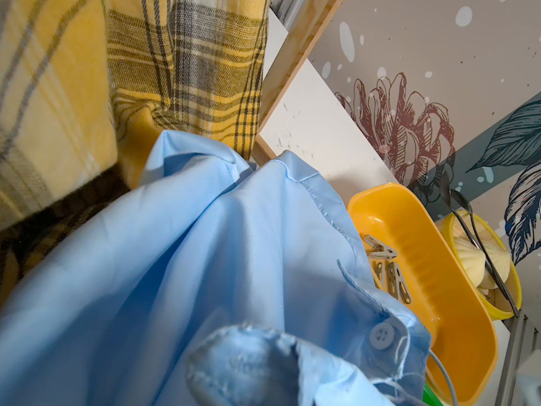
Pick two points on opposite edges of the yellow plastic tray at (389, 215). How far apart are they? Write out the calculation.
Actual size ~ 7.6 cm
Edges: (412, 300), (462, 271)
Size in the image = sqrt((462 - 412)**2 + (300 - 271)**2) = 58 px
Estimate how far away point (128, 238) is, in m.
0.129
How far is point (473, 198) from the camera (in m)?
0.552
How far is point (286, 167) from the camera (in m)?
0.219
